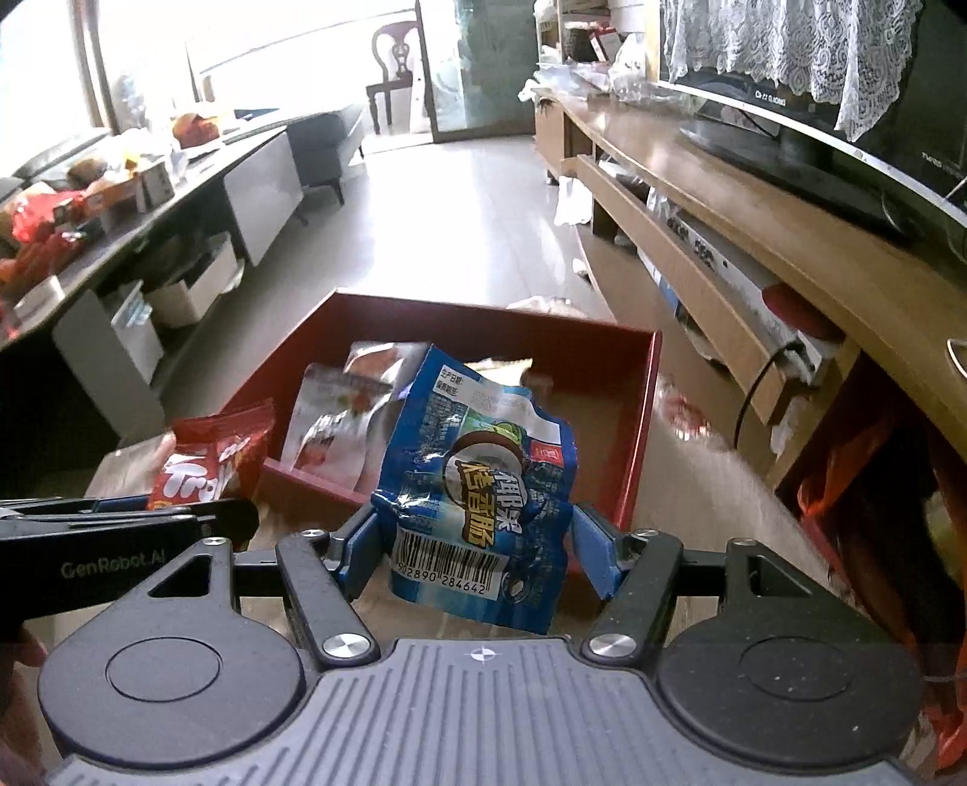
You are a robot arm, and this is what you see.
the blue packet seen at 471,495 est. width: 5.8 centimeters
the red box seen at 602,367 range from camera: 32.4 centimeters
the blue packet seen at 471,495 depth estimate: 12.8 centimeters
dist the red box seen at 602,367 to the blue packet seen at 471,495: 22.3 centimeters
